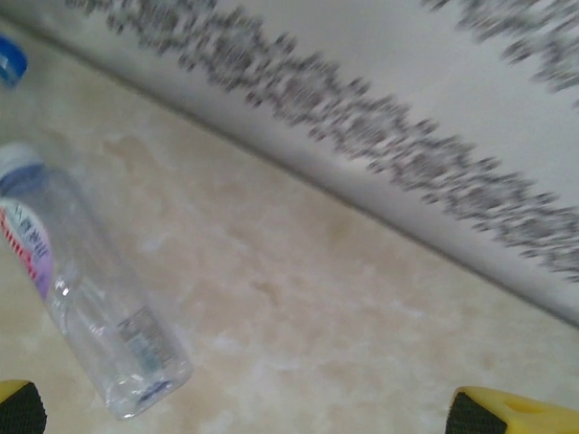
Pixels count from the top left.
sideways alignment to the bottle @ (135, 361) (cm; positive means right): -6.8
gripper advance to level with the bottle @ (135, 361) (cm): 13.3
